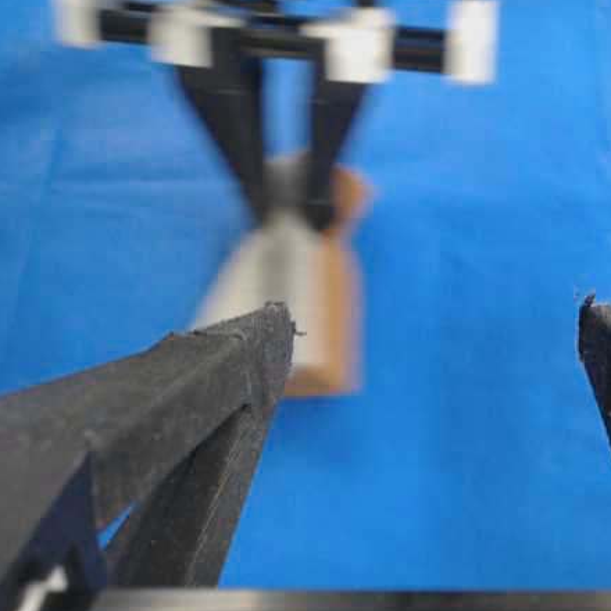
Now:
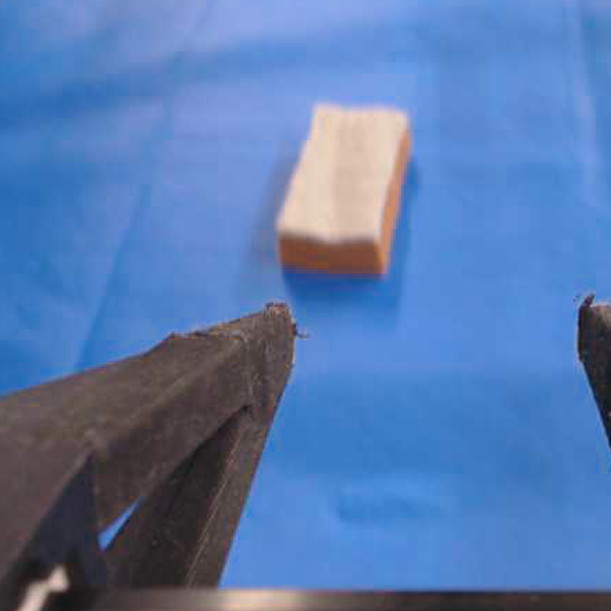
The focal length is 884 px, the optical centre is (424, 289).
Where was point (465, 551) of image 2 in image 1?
out of view
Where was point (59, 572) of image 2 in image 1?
on the gripper
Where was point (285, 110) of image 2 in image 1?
hidden
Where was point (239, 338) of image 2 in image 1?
on the gripper
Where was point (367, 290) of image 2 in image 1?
[330, 420]
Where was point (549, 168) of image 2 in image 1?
[574, 204]
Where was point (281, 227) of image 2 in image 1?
hidden
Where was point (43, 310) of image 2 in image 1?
out of view
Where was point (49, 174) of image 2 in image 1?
out of view
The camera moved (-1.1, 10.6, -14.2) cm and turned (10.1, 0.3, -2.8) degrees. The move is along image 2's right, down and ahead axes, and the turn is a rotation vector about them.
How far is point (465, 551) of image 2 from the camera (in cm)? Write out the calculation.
In image 1: out of view, so can't triangulate
Depth: about 36.5 cm
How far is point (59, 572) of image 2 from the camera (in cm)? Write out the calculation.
In image 1: it moves with the camera, so can't triangulate
Depth: about 8.8 cm
